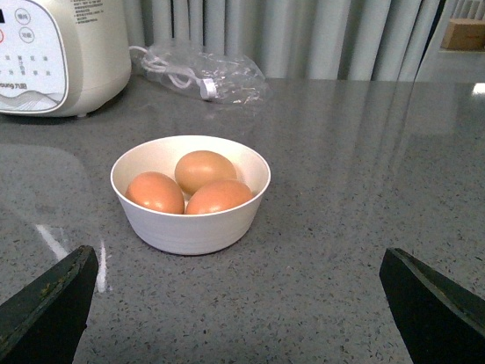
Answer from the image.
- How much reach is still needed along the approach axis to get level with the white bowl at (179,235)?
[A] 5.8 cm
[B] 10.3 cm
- B
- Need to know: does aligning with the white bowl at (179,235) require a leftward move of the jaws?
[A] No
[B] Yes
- B
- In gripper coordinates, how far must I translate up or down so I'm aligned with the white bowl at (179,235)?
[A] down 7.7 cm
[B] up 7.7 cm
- A
